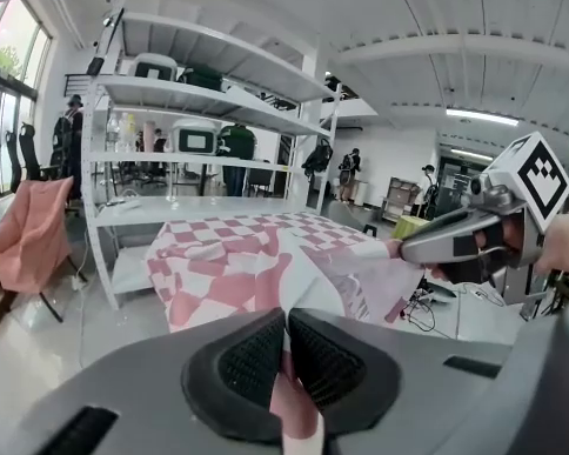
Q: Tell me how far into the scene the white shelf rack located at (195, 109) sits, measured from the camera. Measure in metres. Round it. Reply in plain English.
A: The camera is separated from the white shelf rack located at (195, 109) by 1.27 m.
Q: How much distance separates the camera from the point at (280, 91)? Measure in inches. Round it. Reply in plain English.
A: The estimated depth of the point at (280, 91) from the camera is 65 in.
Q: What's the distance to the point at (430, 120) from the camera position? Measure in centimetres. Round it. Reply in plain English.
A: In camera coordinates, the point at (430, 120) has a depth of 304 cm.
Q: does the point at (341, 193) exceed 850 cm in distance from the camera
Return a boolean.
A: false
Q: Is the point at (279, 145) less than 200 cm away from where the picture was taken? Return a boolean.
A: false
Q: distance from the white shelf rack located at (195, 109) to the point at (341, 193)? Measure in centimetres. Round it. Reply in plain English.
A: Straight-line distance, the white shelf rack located at (195, 109) to the point at (341, 193): 445 cm.
